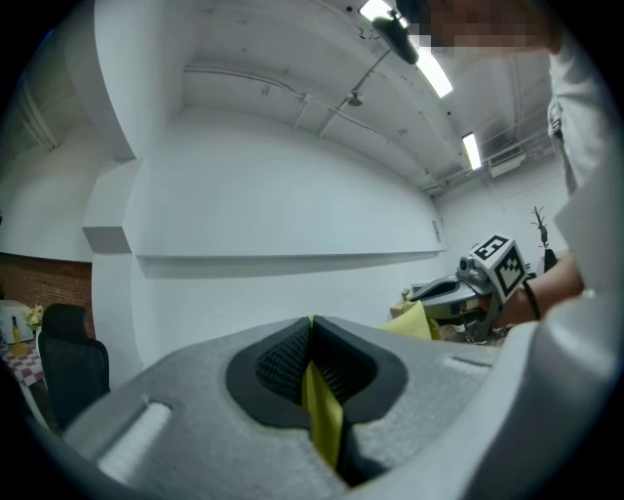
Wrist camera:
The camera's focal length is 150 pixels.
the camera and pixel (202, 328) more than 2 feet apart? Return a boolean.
True
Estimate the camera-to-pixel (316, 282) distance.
4.5 feet
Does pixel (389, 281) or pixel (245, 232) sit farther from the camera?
Pixel (389, 281)
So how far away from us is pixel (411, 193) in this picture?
8.8 feet
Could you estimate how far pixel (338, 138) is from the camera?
5.9 feet
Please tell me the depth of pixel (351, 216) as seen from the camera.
5.2 feet
